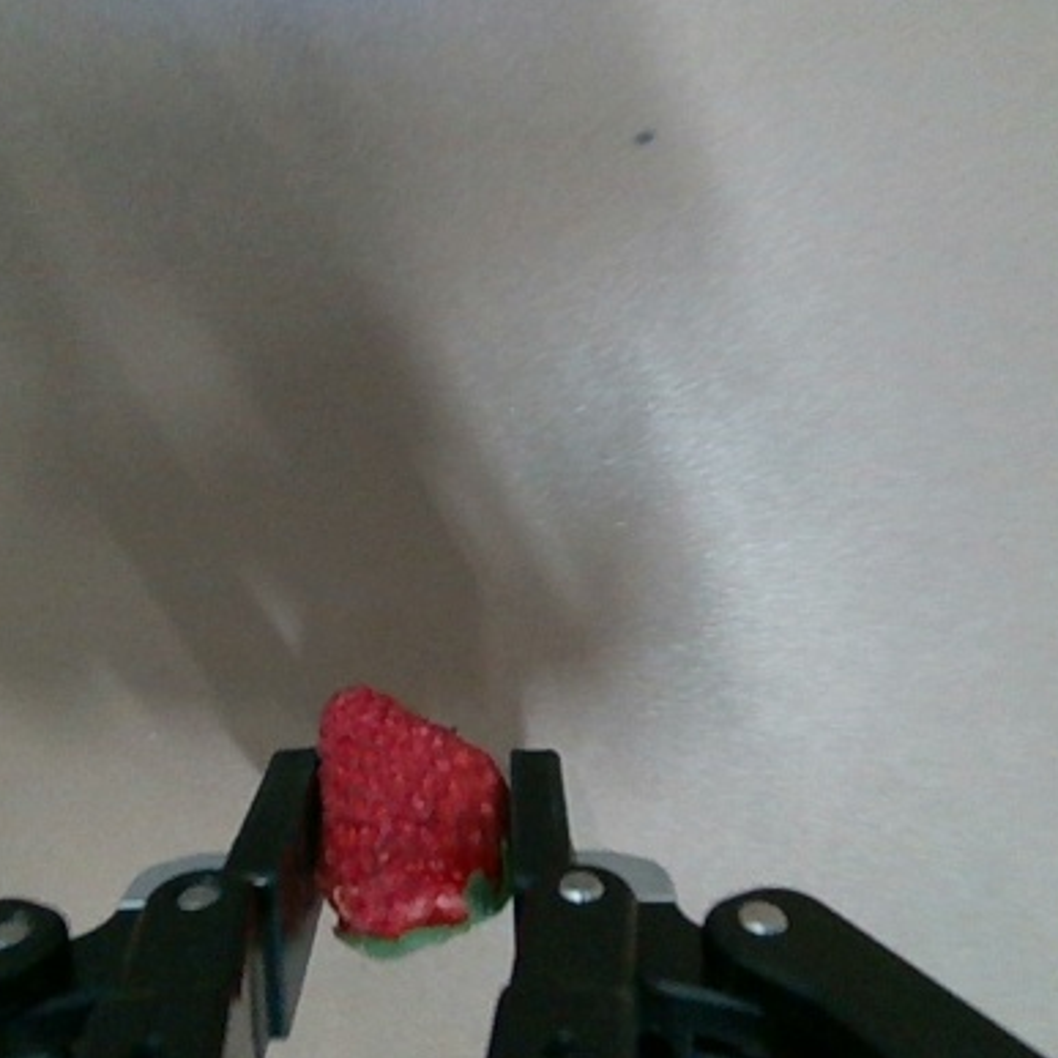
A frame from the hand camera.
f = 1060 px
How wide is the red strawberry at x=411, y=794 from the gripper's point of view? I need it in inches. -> 0.9 in.
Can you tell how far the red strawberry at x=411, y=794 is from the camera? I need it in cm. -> 13.7 cm.
